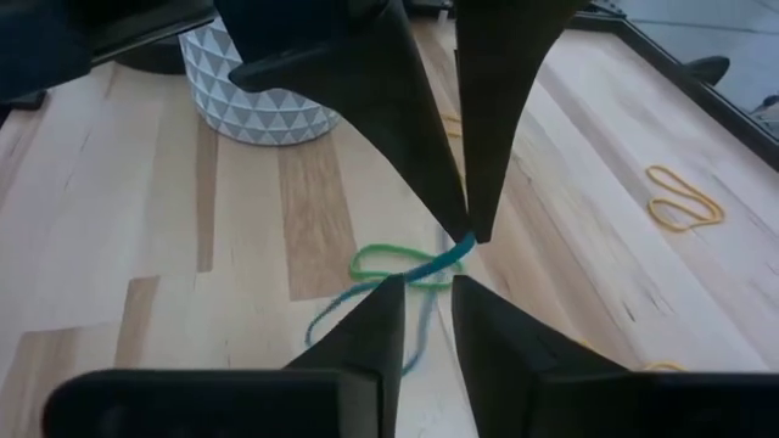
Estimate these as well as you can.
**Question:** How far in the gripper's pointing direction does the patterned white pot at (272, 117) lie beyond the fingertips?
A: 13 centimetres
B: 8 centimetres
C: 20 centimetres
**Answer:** C

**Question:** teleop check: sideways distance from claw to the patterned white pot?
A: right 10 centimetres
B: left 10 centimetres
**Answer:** B

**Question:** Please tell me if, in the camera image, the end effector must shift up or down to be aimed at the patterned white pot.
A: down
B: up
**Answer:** B

